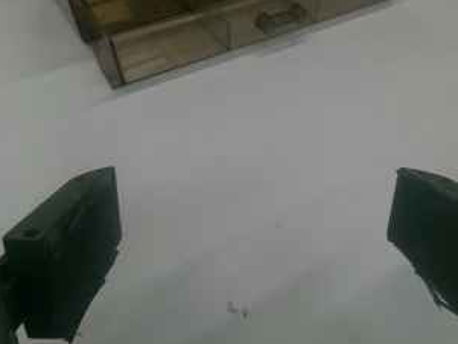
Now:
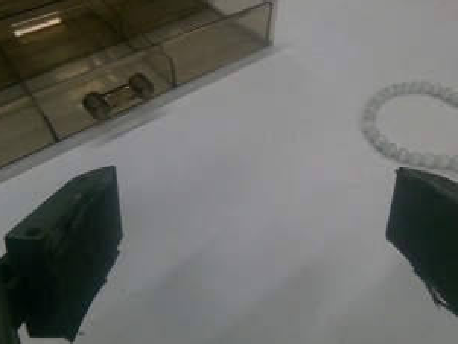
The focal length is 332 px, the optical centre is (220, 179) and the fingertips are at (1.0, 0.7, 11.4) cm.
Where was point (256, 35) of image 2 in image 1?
out of view
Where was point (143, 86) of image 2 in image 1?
[300, 13]
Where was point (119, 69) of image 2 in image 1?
out of view
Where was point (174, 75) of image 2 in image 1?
[317, 12]
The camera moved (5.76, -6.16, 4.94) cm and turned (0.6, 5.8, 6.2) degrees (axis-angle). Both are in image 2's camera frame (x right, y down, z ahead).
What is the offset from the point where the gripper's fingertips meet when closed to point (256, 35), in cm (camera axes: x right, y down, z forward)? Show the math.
In image 1: out of view, so can't triangulate
Depth ≈ 20.8 cm
Right of the camera = (x − centre x) × depth ÷ focal length = (256 − 220) × 20.8 ÷ 332 = 2.3 cm
Down from the camera = (y − centre y) × depth ÷ focal length = (35 − 179) × 20.8 ÷ 332 = -9.0 cm
Offset = (right, down, depth) − fingertips = (2.3, -9.0, 20.8) − (1.0, 0.7, 11.4) = (1.3, -9.7, 9.4) cm
Is that point where the fingertips would close? no
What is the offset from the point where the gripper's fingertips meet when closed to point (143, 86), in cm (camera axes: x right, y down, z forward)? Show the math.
In image 1: (300, 13)
Lens distortion: small
With the camera's turn undone = (300, 13) rotated by (-0.6, -5.8, -6.2) degrees = (247, 14)
Shift in x = 247 − 143 = 104 px
Pixels from centre = 247 − 220 = 27 px
Depth = (focal length × move right − pixels from centre × move ahead) ÷ shift = (332 × 5.76 − 27 × 4.94) ÷ 104 = (1912.32 − 133.38) ÷ 104 = 1778.94 ÷ 104 = 17.1 cm
Right of the camera = (x − centre x) × depth ÷ focal length = (143 − 220) × 17.1 ÷ 332 = -4.0 cm
Down from the camera = (y − centre y) × depth ÷ focal length = (86 − 179) × 17.1 ÷ 332 = -4.8 cm
Offset = (right, down, depth) − fingertips = (-4.0, -4.8, 17.1) − (1.0, 0.7, 11.4) = (-5.0, -5.5, 5.7) cm
Is that point where the fingertips would close? no
